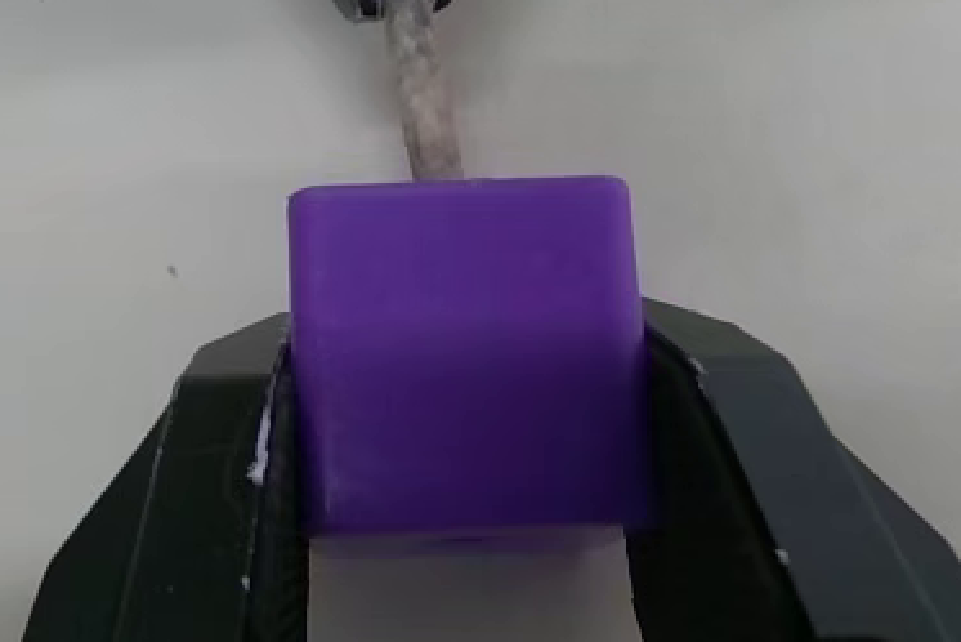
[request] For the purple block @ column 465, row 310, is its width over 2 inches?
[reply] no
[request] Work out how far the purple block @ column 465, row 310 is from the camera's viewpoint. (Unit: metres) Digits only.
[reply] 0.081
